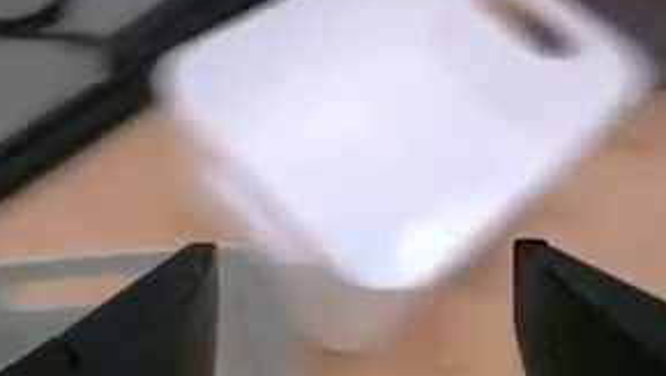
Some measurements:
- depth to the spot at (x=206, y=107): 11.8 inches
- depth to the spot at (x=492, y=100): 16.8 inches
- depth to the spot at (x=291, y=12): 13.4 inches
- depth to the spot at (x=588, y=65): 14.5 inches
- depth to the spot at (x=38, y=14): 58.7 inches
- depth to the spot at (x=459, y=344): 13.6 inches
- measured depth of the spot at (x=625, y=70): 13.9 inches
